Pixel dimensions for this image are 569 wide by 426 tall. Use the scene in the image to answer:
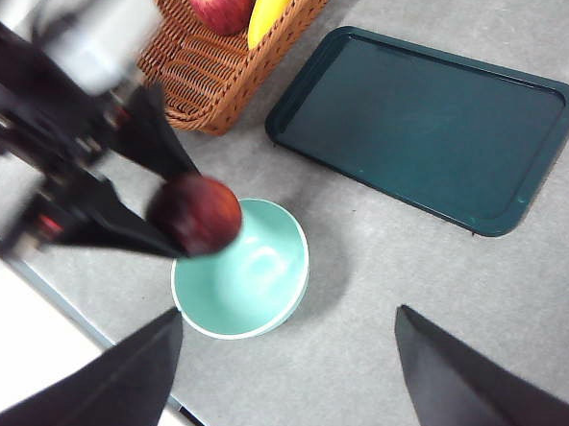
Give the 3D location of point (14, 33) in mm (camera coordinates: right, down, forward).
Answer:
(-129, -87, 210)

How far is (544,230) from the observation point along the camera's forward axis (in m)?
0.347

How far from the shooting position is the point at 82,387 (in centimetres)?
8.1

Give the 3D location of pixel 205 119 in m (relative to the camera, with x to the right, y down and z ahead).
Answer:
(-0.078, -0.092, 0.425)

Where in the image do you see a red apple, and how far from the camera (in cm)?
(220, 6), 49.5 cm

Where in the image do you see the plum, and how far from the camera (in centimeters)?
(197, 213), 26.2 centimeters

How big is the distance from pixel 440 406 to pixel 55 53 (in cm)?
21.5

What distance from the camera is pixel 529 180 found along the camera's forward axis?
0.361 meters

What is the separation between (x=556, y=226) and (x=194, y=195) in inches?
11.16

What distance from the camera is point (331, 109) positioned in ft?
1.502

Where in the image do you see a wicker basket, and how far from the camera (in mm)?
(212, 68), 529 mm

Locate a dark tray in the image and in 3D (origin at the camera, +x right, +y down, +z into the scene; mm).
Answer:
(425, 121), at (135, -88, 417)

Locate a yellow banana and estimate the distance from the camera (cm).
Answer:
(267, 10), 47.2 cm

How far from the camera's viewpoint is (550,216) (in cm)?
35.0

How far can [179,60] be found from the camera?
0.552 metres

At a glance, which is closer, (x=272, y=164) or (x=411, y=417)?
(x=411, y=417)

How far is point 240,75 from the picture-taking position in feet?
1.432

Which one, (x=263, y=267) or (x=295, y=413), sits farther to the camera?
(x=263, y=267)

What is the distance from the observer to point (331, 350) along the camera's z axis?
356 millimetres

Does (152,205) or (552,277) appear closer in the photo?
(152,205)

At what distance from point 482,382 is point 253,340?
0.317 m

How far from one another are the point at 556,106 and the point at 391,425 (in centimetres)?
30.6

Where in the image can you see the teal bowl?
[246,276]
